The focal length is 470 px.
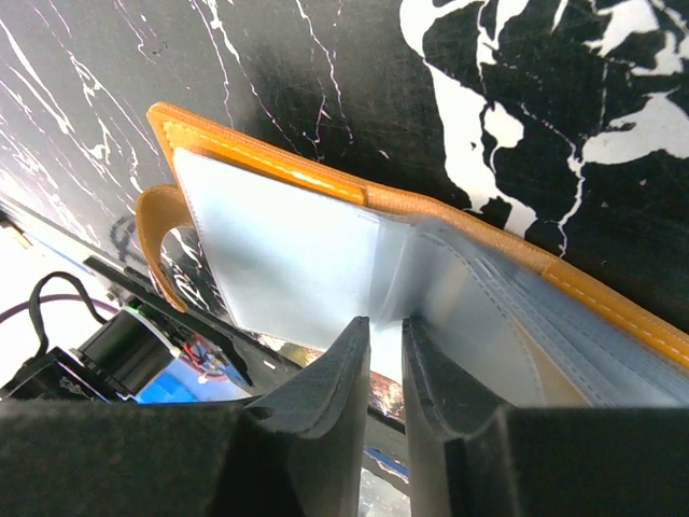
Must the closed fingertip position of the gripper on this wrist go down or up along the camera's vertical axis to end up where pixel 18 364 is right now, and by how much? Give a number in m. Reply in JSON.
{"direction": "down", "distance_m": 0.120}

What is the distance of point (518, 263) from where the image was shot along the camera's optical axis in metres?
0.098

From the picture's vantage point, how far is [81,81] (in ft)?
0.587

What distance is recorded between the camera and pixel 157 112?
0.380 ft

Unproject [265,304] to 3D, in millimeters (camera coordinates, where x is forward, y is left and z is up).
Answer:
(164, 27, -16)

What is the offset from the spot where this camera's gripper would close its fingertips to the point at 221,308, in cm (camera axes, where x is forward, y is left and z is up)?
(14.6, 8.8, -1.0)

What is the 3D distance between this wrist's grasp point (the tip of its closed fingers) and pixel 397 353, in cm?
2.2

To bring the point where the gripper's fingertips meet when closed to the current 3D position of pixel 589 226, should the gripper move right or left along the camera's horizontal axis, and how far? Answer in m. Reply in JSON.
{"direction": "right", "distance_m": 0.033}

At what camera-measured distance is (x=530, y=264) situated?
0.096m

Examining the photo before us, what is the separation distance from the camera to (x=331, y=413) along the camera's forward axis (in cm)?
7.3

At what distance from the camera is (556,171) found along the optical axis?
0.263 ft

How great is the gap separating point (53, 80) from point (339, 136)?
146 mm

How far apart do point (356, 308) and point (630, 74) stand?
0.343ft

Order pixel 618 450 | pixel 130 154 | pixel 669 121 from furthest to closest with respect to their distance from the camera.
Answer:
pixel 130 154 → pixel 669 121 → pixel 618 450

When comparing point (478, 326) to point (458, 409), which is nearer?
point (458, 409)

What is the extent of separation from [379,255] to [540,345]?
1.93 inches

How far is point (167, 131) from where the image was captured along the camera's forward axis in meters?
0.119

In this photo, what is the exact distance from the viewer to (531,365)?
9.9 centimetres

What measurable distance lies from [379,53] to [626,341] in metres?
0.074

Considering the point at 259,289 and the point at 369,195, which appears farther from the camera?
the point at 259,289

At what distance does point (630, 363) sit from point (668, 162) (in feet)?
0.133

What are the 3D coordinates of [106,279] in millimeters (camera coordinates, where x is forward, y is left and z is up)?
(443, 214, -19)

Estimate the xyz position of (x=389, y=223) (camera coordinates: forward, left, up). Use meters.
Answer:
(0.112, -0.011, 0.008)

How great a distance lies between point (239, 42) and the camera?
0.110 meters

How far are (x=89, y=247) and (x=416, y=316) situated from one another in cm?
36.4

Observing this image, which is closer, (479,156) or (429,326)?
(479,156)

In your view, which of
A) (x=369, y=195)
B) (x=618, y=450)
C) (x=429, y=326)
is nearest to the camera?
(x=618, y=450)
